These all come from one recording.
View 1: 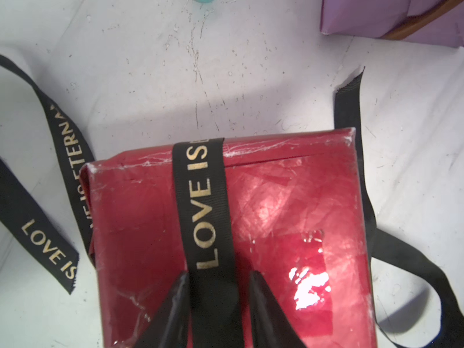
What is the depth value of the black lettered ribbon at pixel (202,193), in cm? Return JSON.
{"answer_cm": 9.1}
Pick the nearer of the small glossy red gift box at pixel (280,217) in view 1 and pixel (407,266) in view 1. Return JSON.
{"answer": "small glossy red gift box at pixel (280,217) in view 1"}
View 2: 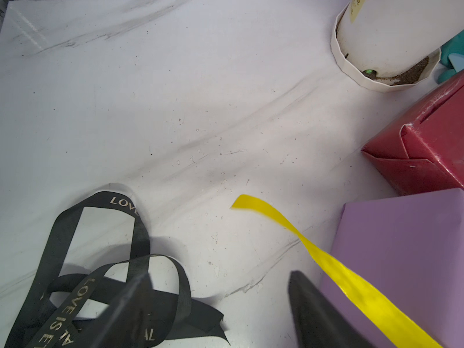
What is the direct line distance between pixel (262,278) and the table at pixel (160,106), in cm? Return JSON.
{"answer_cm": 26.8}
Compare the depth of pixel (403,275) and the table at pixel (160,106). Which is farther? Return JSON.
{"answer": "table at pixel (160,106)"}
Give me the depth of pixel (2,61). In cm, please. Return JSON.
{"answer_cm": 29.2}
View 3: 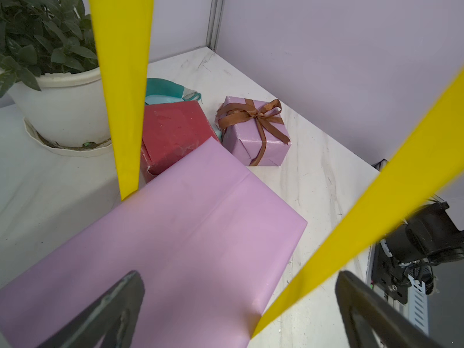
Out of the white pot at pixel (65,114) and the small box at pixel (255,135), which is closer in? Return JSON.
{"answer": "white pot"}
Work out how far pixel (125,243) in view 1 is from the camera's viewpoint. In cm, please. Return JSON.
{"answer_cm": 8.7}
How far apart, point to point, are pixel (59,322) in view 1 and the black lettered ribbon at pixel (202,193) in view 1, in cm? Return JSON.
{"answer_cm": 17.8}
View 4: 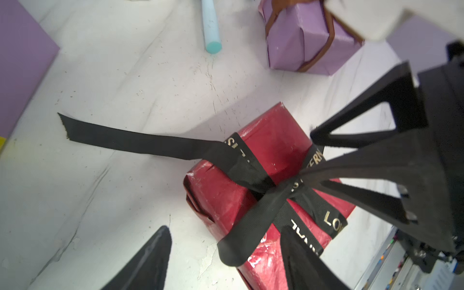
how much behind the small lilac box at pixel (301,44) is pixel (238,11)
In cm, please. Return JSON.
{"answer_cm": 6.6}
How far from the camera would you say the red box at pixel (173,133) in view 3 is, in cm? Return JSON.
{"answer_cm": 34.3}
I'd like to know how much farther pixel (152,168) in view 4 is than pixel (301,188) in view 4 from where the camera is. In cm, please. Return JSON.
{"answer_cm": 4.7}
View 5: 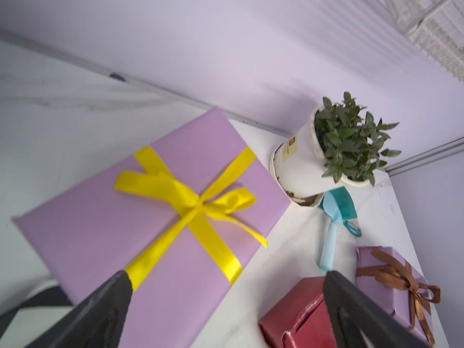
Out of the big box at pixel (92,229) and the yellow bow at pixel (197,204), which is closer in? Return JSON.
{"answer": "big box"}
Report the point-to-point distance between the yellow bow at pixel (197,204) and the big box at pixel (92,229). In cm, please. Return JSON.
{"answer_cm": 9.2}
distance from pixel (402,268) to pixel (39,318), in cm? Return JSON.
{"answer_cm": 61.2}
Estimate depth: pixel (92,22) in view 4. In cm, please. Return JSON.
{"answer_cm": 23.3}
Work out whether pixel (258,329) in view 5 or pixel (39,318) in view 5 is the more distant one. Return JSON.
{"answer": "pixel (258,329) in view 5"}
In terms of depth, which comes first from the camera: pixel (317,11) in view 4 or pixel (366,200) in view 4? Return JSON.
{"answer": "pixel (366,200) in view 4"}
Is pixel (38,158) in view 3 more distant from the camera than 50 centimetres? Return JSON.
{"answer": false}
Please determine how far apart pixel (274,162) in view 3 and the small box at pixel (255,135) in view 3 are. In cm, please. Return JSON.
{"answer_cm": 9.1}
